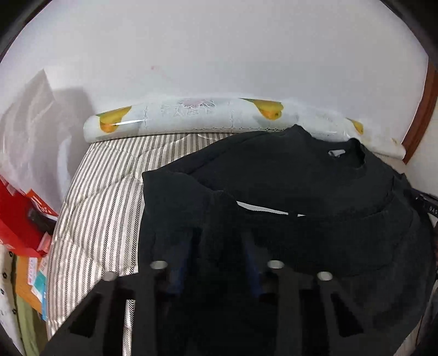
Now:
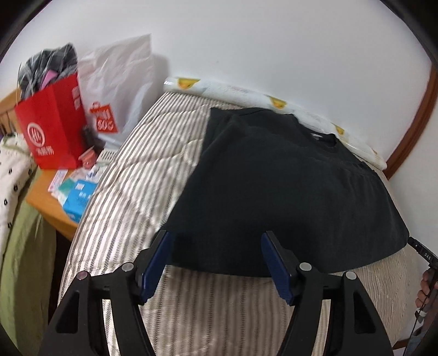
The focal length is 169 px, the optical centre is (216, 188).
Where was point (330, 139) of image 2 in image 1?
[354, 148]
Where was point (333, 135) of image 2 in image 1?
[355, 140]
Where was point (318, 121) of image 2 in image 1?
[332, 123]
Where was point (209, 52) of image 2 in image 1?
[136, 56]
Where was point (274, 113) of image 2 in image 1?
[270, 134]
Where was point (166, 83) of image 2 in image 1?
[85, 130]
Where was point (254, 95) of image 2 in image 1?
[227, 107]
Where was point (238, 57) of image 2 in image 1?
[185, 49]
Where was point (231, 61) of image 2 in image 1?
[175, 58]
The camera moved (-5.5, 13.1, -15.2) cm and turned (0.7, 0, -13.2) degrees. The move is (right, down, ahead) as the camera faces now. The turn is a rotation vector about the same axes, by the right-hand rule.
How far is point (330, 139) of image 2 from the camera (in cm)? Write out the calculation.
Match in image 1: (354, 148)
Lens distortion: too large to triangulate
Depth by eye ≈ 39.2 cm
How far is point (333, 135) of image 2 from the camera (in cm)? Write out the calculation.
Match in image 1: (355, 140)
Lens distortion: too large to triangulate
Depth by eye ≈ 39.1 cm
